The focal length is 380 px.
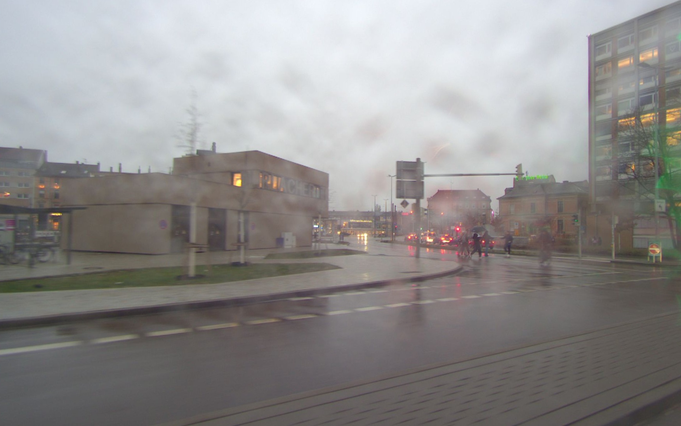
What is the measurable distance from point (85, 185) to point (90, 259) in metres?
8.62

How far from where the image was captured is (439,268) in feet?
46.8

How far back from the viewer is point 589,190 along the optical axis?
71.5 meters

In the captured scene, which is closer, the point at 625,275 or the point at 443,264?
the point at 443,264

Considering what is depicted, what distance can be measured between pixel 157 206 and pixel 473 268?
19323 millimetres

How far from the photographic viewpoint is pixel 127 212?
22.8m

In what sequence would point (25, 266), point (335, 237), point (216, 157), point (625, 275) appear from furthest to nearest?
point (335, 237)
point (216, 157)
point (625, 275)
point (25, 266)

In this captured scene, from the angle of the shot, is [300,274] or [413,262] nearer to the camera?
[300,274]

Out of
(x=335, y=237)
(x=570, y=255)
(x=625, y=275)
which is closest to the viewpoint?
(x=625, y=275)

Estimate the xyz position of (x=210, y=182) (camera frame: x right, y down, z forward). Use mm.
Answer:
(-8743, -1982, 25740)

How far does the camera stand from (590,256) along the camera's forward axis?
2640cm

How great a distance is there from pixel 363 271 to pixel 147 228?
47.8ft

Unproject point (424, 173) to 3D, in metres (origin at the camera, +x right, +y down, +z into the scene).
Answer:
(5.50, -2.49, 25.03)

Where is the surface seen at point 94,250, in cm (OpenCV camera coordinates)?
(-1506, 217, 2330)

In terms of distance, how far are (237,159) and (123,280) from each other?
20.1 metres

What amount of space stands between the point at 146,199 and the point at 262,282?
49.8 ft

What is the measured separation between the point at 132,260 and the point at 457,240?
19952mm

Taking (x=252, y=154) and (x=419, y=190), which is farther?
(x=252, y=154)

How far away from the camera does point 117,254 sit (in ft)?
67.7

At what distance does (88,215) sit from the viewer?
24.1 meters

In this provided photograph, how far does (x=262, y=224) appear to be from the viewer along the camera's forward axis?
99.7 feet

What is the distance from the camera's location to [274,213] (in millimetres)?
32576

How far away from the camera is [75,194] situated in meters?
24.8
